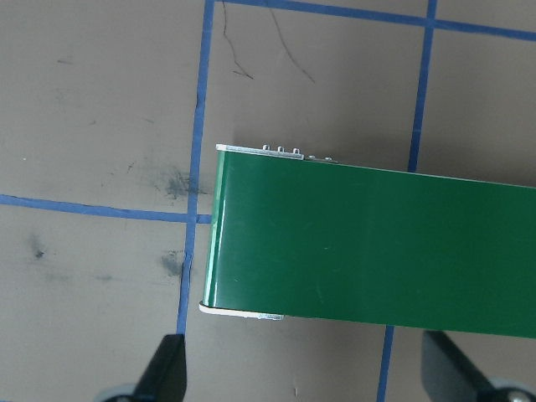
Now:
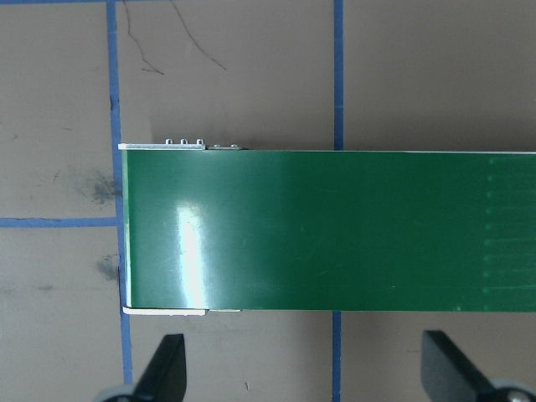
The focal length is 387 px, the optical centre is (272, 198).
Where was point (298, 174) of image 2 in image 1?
[388, 194]
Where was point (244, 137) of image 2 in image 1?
[323, 150]
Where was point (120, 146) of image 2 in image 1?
[218, 146]
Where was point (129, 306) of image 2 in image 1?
[206, 304]
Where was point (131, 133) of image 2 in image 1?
[213, 133]
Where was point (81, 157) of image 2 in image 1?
[159, 150]
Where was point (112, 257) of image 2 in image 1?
[177, 253]
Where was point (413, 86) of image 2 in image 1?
[487, 120]
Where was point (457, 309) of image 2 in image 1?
[518, 335]
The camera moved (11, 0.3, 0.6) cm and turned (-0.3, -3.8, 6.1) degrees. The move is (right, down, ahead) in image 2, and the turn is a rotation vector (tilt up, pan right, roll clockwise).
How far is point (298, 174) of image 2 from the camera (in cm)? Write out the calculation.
Match in image 1: (388, 194)
Lens distortion: small
Corrected for the turn = (388, 194) rotated by (0.3, 3.8, -6.1) degrees = (415, 178)
Parallax in x = 415 − 298 = 117 px
Pixels from centre = 415 − 272 = 143 px
Depth = (focal length × move right − pixels from centre × move ahead) ÷ parallax = (387 × 11 − 143 × 0.6) ÷ 117 = (4257 − 85.8) ÷ 117 = 4171.2 ÷ 117 = 35.7 cm
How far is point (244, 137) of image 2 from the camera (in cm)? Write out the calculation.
Match in image 1: (323, 150)
Lens distortion: small
Corrected for the turn = (323, 150) rotated by (0.3, 3.8, -6.1) degrees = (344, 141)
Parallax in x = 344 − 244 = 100 px
Pixels from centre = 344 − 272 = 72 px
Depth = (focal length × move right − pixels from centre × move ahead) ÷ parallax = (387 × 11 − 72 × 0.6) ÷ 100 = (4257 − 43.2) ÷ 100 = 4213.8 ÷ 100 = 42.1 cm
